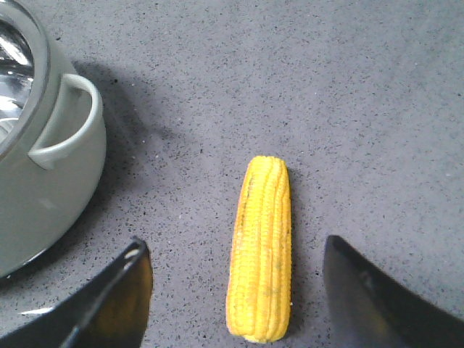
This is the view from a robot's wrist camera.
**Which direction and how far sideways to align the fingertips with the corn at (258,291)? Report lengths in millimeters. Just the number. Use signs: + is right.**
19

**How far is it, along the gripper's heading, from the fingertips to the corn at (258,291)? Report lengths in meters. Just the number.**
0.118

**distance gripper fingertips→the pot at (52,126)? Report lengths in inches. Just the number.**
7.9

